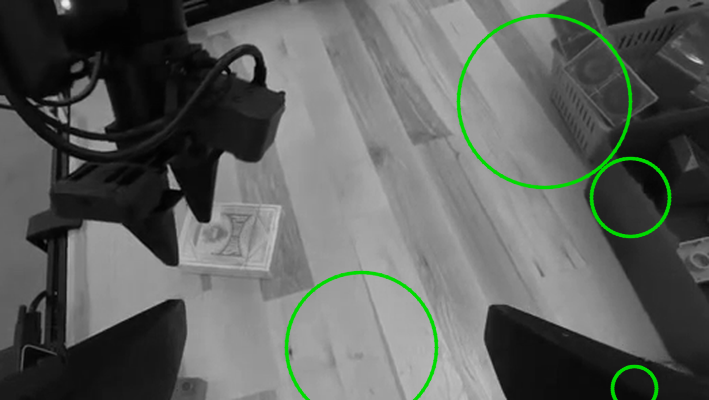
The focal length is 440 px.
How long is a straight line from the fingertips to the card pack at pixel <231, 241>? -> 29.8 cm
